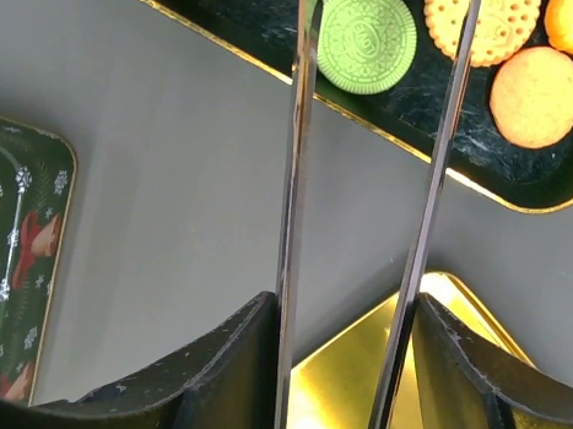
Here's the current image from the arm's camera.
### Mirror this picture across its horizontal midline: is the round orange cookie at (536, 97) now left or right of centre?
Right

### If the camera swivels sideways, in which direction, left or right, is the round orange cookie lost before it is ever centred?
Left

